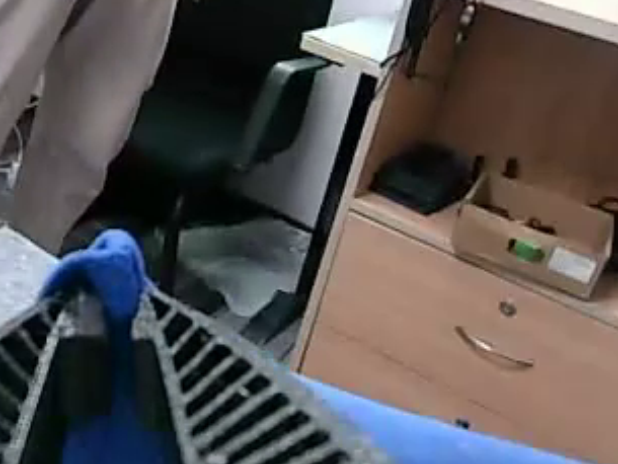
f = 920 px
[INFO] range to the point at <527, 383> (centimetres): 152.5
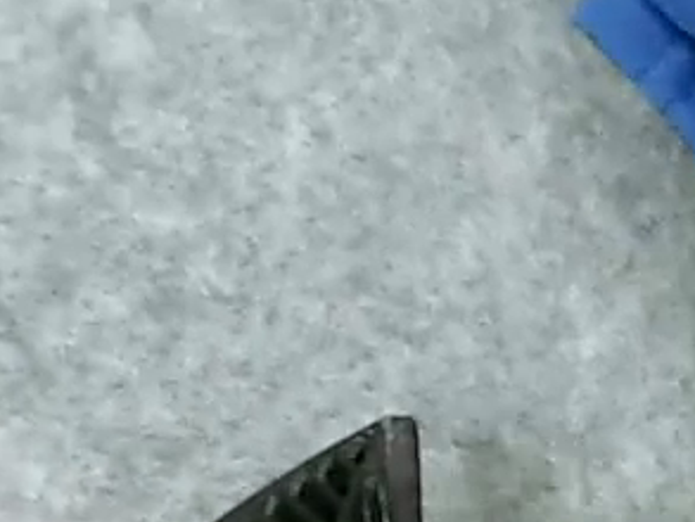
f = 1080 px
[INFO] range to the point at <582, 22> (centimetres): 14.3
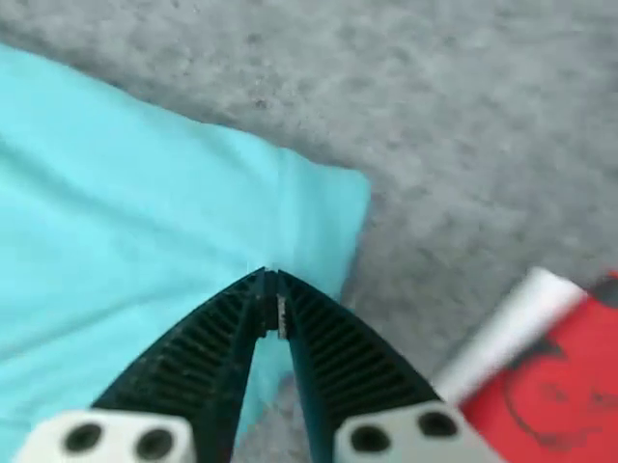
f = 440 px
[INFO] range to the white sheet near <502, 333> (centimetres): 14.2
